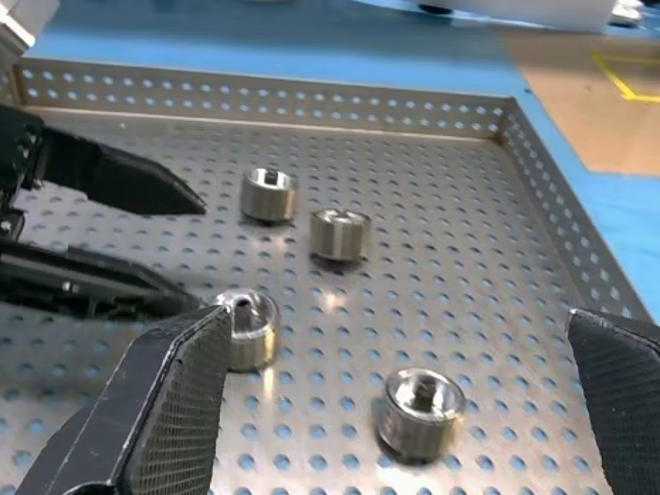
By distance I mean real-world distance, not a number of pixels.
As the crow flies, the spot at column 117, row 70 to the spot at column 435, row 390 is 13.8 inches.
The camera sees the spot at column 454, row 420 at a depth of 9.0 inches.
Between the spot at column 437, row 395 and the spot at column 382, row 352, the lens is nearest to the spot at column 437, row 395.
